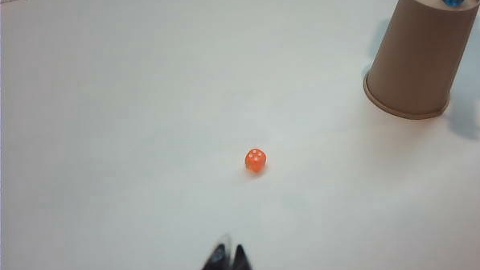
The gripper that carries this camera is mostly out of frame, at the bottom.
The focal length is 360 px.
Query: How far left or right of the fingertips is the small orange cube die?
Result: 2 millimetres right
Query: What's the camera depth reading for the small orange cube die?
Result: 258 millimetres
